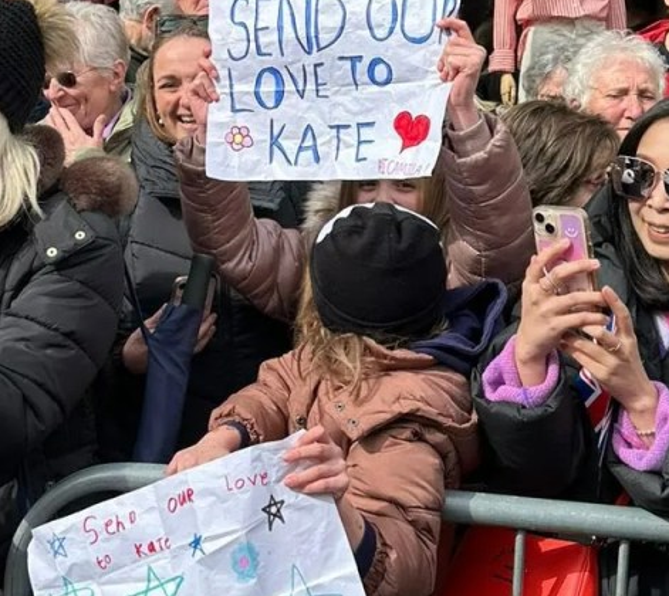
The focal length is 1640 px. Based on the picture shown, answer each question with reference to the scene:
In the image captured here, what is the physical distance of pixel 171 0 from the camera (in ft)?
20.9

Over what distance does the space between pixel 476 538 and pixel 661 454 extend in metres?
0.47

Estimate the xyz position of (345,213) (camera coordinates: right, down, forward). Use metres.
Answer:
(0.02, -0.16, 3.05)

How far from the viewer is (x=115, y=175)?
3367mm

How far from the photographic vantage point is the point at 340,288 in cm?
301

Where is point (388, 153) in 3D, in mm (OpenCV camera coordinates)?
(101, -270, 3122)

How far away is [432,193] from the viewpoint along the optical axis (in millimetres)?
3455

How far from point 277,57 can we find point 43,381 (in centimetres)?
77

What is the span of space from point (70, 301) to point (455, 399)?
29.2 inches

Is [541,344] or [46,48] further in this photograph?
[46,48]

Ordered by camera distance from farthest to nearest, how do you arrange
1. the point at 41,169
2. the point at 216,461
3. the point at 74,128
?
1. the point at 74,128
2. the point at 41,169
3. the point at 216,461

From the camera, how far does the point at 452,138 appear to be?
322cm

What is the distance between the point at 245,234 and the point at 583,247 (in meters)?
1.08

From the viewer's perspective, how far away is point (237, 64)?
10.6ft

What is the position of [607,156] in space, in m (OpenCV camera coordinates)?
(0.61, -0.32, 3.76)

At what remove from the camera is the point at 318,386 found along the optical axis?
10.2ft

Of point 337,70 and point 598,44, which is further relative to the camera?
point 598,44

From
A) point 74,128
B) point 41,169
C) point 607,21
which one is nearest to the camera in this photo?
point 41,169

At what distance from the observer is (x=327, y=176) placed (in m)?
3.15

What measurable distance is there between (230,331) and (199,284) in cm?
34

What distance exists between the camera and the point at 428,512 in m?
2.86

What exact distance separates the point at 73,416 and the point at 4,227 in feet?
1.31

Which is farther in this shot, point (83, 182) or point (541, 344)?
point (83, 182)
